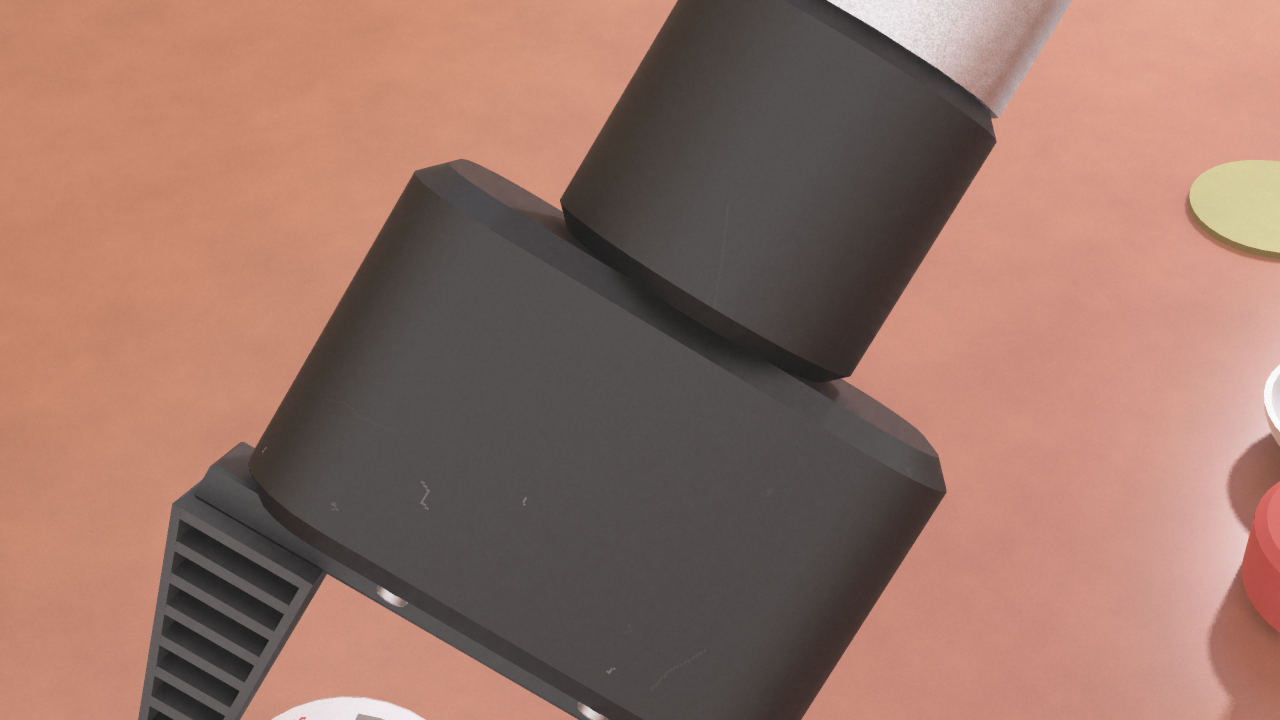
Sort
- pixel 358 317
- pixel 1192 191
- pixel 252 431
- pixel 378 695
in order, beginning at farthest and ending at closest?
pixel 1192 191, pixel 252 431, pixel 378 695, pixel 358 317

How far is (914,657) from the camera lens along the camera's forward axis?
70.0 centimetres

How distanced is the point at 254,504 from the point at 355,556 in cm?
2.2

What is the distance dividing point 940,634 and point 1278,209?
35.3 cm

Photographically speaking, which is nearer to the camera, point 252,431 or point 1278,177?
point 252,431

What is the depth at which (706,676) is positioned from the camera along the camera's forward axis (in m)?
0.26

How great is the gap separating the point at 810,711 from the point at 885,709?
0.03 metres

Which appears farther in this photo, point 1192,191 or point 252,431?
point 1192,191

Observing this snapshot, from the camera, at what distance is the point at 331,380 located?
0.833 ft

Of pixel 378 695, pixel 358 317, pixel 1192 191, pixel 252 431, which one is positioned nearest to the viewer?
pixel 358 317

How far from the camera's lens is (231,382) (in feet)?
2.76

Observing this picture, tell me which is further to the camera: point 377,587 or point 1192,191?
point 1192,191

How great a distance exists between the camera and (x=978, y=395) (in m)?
0.82

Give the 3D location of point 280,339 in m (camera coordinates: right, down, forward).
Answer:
(-0.174, -0.010, 0.866)

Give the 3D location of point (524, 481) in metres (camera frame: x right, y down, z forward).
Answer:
(-0.016, 0.017, 0.252)

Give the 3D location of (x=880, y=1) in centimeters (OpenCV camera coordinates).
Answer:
(3.2, -4.8, 24.1)

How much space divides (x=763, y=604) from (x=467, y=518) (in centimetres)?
4.4

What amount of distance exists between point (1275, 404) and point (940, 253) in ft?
0.63

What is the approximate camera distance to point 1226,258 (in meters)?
0.90

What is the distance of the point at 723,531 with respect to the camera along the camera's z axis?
25.2cm

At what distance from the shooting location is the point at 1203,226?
916 millimetres

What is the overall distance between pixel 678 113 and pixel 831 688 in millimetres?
473

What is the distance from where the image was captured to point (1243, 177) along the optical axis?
37.25 inches
